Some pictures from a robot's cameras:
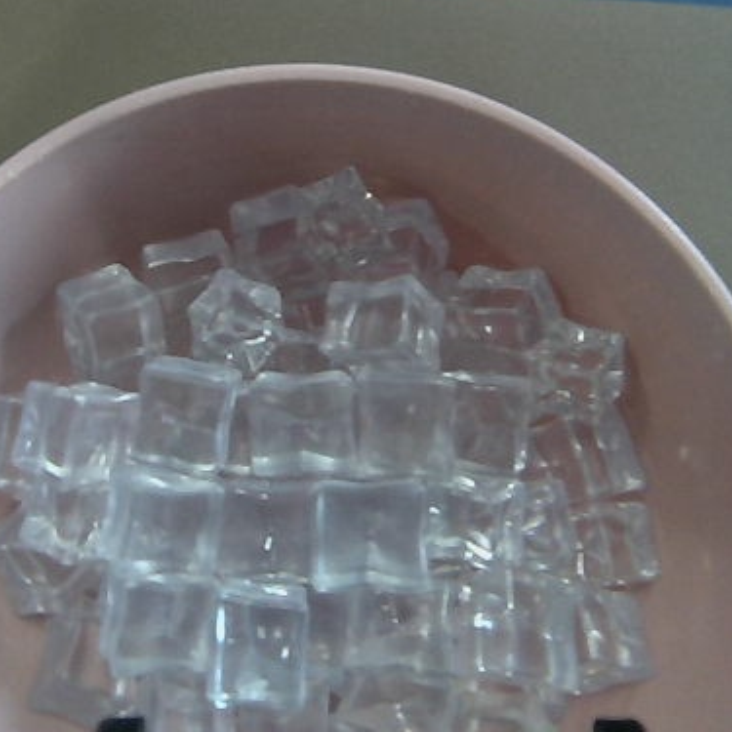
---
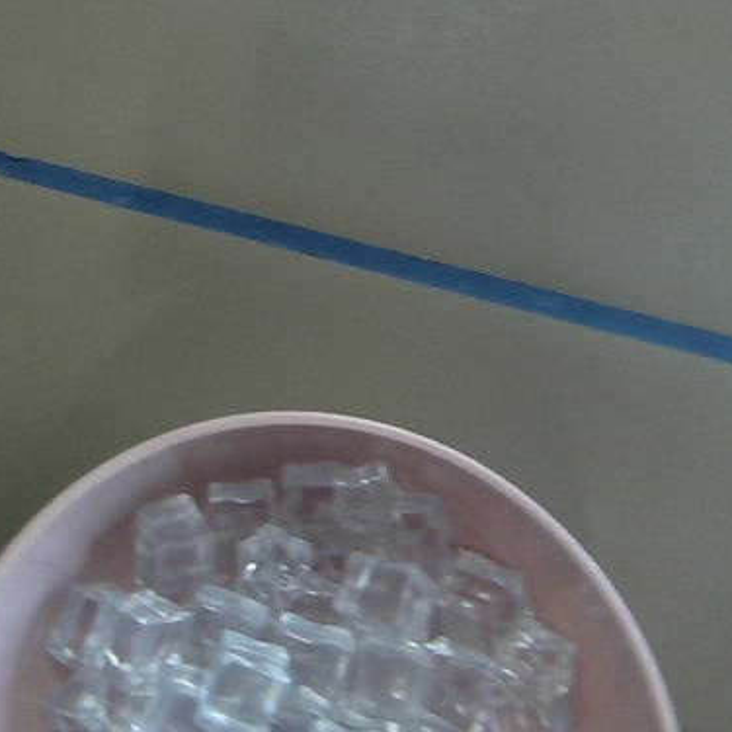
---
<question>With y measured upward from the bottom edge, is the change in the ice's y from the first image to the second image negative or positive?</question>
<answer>Negative.</answer>
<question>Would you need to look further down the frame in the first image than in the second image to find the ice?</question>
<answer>No.</answer>
